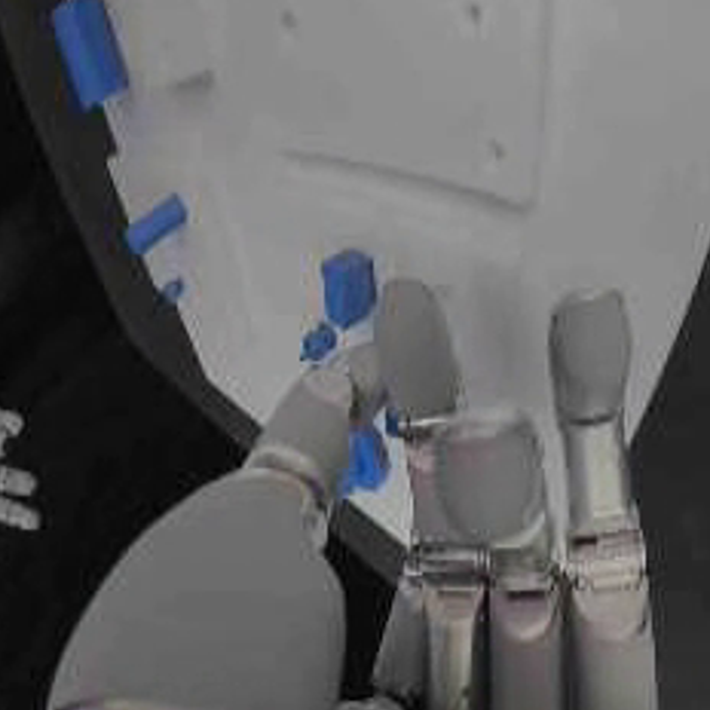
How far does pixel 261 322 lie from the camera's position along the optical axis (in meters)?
0.26

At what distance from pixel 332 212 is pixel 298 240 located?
32 mm

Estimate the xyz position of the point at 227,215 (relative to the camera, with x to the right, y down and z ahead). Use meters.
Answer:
(-0.070, -0.064, 0.226)

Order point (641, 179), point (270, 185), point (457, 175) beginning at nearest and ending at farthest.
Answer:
point (641, 179), point (457, 175), point (270, 185)

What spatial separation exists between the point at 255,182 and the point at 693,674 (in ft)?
0.98

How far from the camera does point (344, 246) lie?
0.17 metres

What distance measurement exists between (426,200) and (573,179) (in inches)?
1.93

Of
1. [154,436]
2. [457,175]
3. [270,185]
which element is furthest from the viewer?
[154,436]

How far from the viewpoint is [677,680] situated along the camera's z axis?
0.15 m

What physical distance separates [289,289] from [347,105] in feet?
0.33

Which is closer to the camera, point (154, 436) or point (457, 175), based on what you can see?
point (457, 175)

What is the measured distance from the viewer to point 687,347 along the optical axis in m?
0.10

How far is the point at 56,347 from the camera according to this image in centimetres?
111.1

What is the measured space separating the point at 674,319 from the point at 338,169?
12.2 cm

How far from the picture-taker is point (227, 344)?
1.075 ft

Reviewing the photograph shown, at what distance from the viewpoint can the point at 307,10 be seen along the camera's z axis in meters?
0.12

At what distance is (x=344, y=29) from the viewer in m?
0.12

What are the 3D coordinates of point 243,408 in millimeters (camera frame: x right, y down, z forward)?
(-106, 39, 385)

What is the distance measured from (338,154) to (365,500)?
0.20 meters

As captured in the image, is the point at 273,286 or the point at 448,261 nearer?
the point at 448,261

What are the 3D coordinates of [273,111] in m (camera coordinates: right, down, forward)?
(-0.032, -0.080, 0.159)

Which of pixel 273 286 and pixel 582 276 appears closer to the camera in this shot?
pixel 582 276

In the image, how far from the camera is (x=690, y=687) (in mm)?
144
